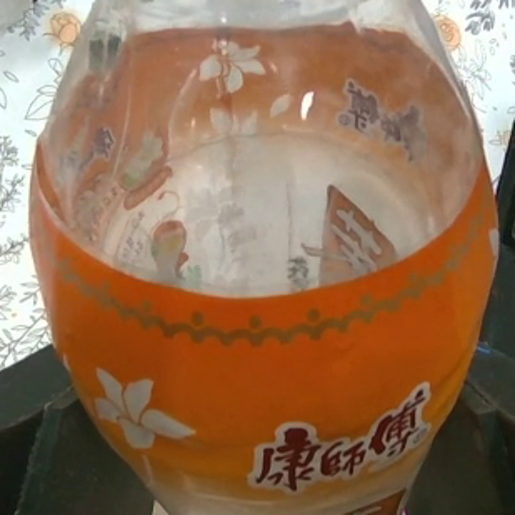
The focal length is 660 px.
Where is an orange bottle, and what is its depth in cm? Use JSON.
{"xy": [265, 220], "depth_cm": 6.3}
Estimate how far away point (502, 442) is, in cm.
6.6
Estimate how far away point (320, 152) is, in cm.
6.6
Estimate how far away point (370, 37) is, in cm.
6.9
